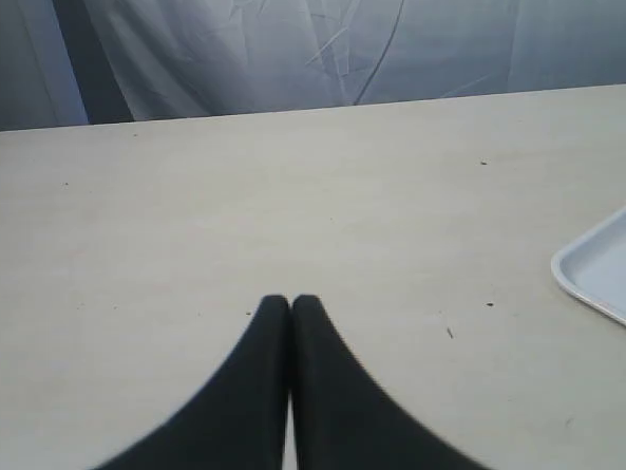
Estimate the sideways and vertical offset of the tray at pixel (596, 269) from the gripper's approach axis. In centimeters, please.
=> right: 23.0 centimeters, down: 11.9 centimeters
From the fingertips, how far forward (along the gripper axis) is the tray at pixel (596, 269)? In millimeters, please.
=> 246 millimeters
